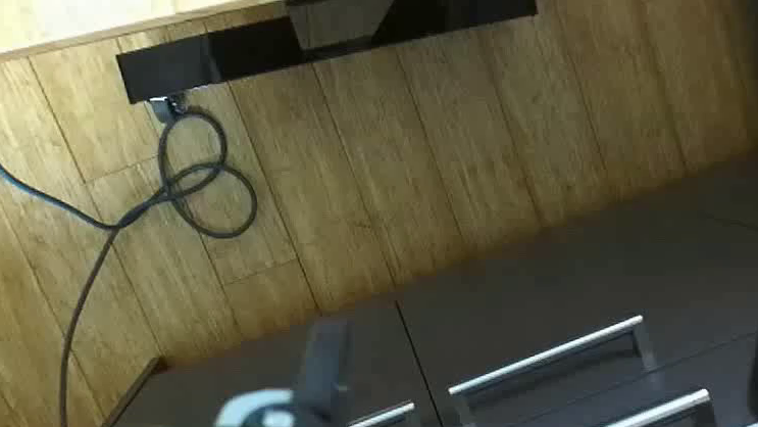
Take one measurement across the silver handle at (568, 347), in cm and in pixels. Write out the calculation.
Real span ≈ 18.2 cm
Opposite edges: (449, 393), (643, 319)
Span in pixels = sqrt((643 - 449)^2 + (393 - 319)^2) = 208 px
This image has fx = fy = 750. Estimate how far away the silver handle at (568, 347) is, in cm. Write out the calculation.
Depth = focal length * real span / span in pixels = 750 * 18.2 / 208 = 65.6 cm
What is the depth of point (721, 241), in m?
0.848
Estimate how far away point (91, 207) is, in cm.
122.2
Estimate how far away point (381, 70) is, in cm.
122.1
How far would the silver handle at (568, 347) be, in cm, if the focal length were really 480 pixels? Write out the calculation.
Depth = focal length * real span / span in pixels = 480 * 18.2 / 208 = 42.0 cm
